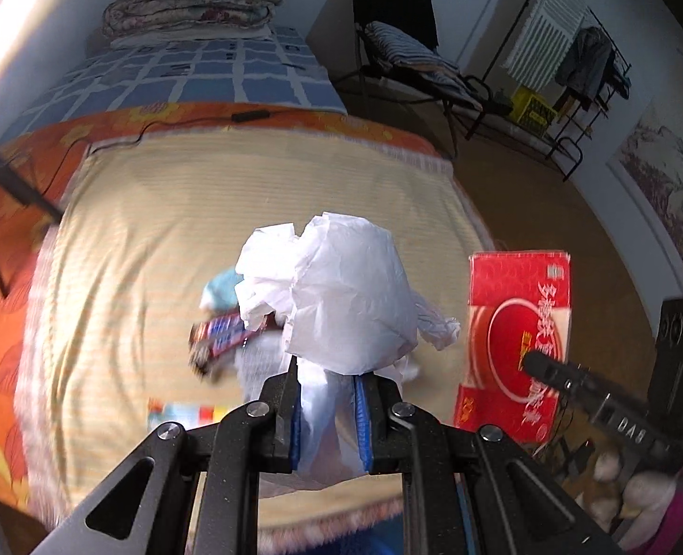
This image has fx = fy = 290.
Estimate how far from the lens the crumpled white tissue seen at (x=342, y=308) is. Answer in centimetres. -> 8.3
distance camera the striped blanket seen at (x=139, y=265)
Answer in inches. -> 9.3
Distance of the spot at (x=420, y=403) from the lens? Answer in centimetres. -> 26.3
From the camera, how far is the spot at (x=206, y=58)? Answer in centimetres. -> 63.7
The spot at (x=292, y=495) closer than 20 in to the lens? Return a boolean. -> true
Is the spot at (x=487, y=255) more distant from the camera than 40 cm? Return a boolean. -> false
